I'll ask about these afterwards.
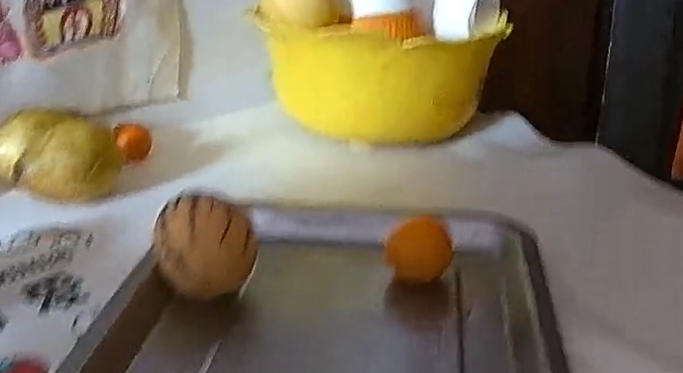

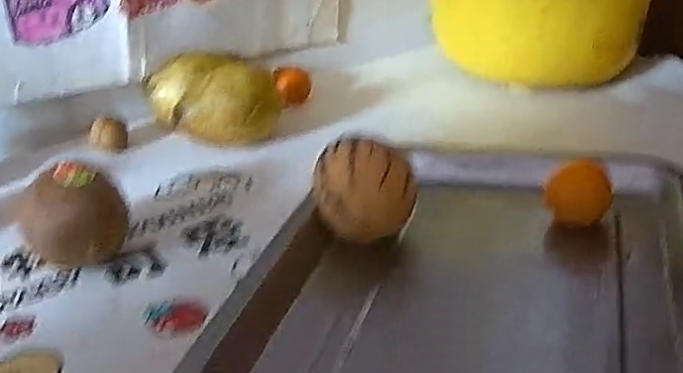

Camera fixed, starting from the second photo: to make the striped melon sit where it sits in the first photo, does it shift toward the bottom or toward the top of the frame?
toward the bottom
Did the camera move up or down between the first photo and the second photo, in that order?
down
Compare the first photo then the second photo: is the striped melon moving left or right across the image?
right
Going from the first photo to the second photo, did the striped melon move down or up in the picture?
up
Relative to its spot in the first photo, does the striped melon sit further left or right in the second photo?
right
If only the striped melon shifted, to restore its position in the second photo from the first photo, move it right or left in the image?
right
